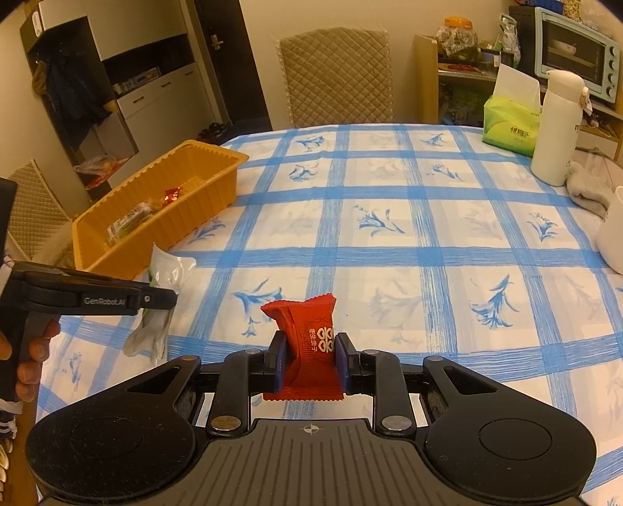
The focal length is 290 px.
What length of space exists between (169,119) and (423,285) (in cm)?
270.4

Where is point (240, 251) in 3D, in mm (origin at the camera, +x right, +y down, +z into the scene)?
(-84, -21, 337)

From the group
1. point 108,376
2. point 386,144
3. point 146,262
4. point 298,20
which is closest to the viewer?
point 108,376

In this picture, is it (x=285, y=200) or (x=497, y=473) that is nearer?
(x=497, y=473)

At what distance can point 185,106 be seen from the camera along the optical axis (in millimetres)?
2316

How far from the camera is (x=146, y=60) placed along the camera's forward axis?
1814 millimetres

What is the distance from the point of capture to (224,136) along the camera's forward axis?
2.756 meters

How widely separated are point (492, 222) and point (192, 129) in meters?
2.927

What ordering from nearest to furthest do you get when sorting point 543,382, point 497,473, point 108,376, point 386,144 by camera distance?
point 497,473
point 543,382
point 108,376
point 386,144

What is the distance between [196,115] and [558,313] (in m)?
3.159

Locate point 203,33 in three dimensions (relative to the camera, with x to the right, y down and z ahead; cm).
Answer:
(-112.6, -247.3, 214.1)

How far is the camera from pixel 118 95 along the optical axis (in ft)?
5.265

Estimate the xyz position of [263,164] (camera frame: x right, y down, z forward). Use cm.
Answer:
(-8.4, -18.4, 48.2)

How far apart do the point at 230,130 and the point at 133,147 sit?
1249 millimetres

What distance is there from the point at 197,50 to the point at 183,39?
205 millimetres

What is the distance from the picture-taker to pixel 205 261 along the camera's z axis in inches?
13.27

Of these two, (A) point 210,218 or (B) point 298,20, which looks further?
(B) point 298,20

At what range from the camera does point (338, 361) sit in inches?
4.75

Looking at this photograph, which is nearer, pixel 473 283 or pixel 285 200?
pixel 473 283

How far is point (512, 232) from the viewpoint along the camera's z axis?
283 millimetres

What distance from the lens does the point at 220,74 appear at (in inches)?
100.44

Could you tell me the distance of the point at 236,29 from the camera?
213.3cm

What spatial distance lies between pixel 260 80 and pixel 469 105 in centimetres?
99.4
